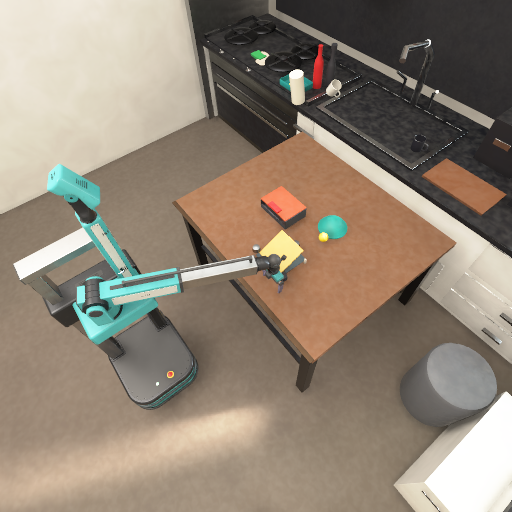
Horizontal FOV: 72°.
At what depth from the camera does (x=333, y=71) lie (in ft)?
9.60

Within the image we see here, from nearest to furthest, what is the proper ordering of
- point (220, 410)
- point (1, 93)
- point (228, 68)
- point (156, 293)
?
point (156, 293)
point (220, 410)
point (1, 93)
point (228, 68)

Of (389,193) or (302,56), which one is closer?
(389,193)

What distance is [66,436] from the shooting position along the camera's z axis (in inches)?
95.71

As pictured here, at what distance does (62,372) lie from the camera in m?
2.68

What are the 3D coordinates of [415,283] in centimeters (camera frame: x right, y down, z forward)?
(117.1, 20.2, 260.2)

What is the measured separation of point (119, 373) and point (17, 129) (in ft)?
8.02

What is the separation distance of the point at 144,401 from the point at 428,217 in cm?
226.4

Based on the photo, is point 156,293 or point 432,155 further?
point 432,155

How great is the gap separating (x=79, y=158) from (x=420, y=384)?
3746mm

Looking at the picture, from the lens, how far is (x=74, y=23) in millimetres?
2954

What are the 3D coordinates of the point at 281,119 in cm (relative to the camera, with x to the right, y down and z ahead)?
(23.4, -125.2, 325.0)

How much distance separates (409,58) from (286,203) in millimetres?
1844

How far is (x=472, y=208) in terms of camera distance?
2.21 m

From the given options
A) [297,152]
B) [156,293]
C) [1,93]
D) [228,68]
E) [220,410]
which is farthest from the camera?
[228,68]

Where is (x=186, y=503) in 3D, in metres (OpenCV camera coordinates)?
(-0.429, 1.529, 2.189)

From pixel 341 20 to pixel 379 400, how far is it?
10.950 feet

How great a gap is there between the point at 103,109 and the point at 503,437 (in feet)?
13.43

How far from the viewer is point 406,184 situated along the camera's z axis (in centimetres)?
242.7

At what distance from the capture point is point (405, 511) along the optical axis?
2120 mm

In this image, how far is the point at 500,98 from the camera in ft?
8.51

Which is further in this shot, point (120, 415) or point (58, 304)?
point (120, 415)

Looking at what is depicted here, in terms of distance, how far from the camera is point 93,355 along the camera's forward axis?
2745mm
